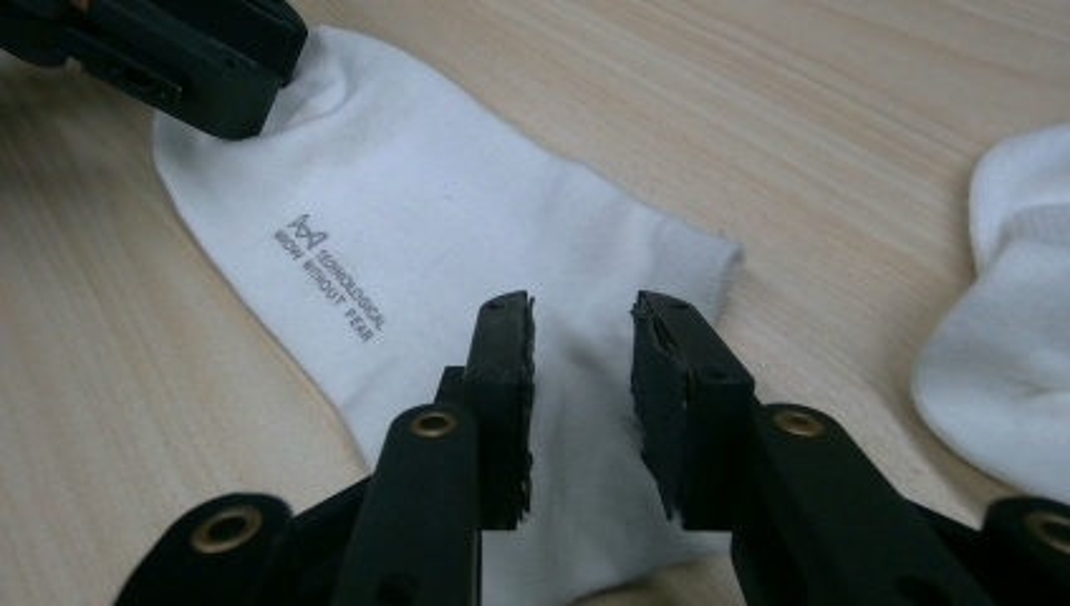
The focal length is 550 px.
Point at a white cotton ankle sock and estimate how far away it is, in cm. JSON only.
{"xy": [387, 213], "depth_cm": 14.2}
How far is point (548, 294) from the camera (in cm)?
11.6
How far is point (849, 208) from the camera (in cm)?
12.9
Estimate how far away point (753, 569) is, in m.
0.066
